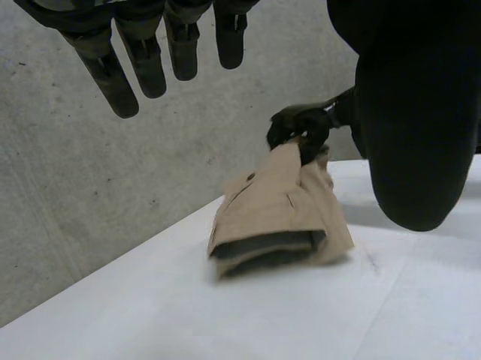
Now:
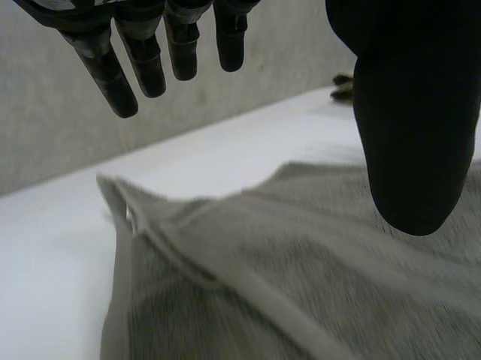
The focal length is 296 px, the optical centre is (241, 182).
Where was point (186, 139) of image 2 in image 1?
[143, 252]
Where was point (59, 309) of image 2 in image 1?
out of view
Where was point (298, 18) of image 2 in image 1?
[236, 112]
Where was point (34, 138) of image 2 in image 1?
out of view
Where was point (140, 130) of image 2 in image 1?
[92, 251]
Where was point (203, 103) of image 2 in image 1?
[156, 209]
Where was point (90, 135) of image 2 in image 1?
[36, 271]
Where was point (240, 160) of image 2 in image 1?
[202, 281]
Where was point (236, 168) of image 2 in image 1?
[199, 292]
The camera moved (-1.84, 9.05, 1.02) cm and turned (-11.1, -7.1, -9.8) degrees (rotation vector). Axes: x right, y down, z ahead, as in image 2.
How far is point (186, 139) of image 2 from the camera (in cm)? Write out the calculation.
Match in image 1: (143, 252)
Lens distortion: small
Corrected for the turn = (143, 252) rotated by (11.1, 7.1, 9.8) degrees = (179, 179)
Shift in y = 179 - 139 = 40 px
Pixels from centre = 179 - 182 = -3 px
Depth = (focal length × move down - pixels from centre × move ahead) / shift = (296 × 9.05 - (-3) × 1.02) / 40 = (2678.8 - (-3.06)) / 40 = 2681.86 / 40 = 67.0 cm
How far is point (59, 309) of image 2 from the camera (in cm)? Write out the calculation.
Match in image 1: out of view, so can't triangulate
Estimated depth ≈ 25.4 cm
